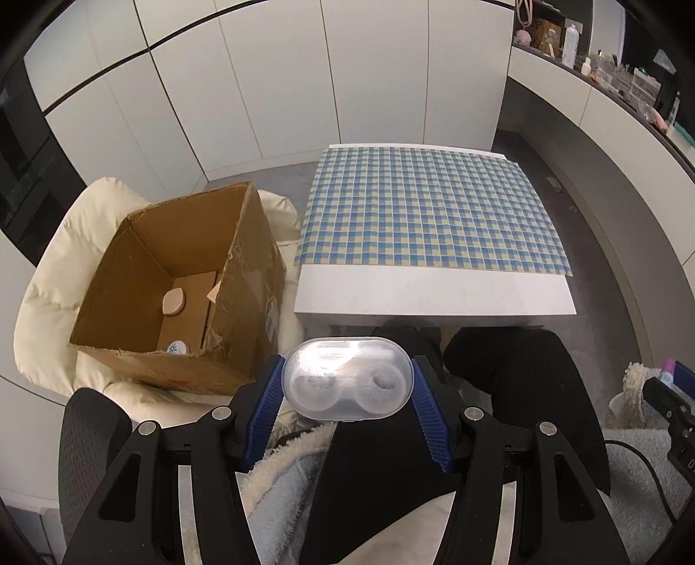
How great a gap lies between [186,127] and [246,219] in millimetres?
1396

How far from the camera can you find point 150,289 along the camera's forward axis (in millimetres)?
459

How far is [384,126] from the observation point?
1207 mm

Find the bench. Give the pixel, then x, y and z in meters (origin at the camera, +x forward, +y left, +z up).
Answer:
(434, 296), at (0.428, -0.148, -0.002)

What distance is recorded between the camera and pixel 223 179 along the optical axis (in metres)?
1.461

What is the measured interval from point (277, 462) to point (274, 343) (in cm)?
20.5

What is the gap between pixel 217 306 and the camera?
253mm

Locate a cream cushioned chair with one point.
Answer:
[47,283]

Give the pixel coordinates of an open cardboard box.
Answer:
[243, 278]

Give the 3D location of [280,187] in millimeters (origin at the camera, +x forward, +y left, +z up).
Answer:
(1323, 349, 572)

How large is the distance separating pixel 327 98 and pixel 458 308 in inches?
48.16

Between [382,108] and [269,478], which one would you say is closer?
[269,478]

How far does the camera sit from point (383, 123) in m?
1.195

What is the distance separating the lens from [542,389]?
26.3 cm

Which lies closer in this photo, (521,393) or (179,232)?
(521,393)

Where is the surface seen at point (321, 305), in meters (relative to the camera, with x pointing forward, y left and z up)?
(0.439, 0.039, -0.018)

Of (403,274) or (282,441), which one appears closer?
(282,441)

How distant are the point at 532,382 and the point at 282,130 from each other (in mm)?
1502

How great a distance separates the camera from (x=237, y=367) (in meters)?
0.283

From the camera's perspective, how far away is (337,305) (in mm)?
436
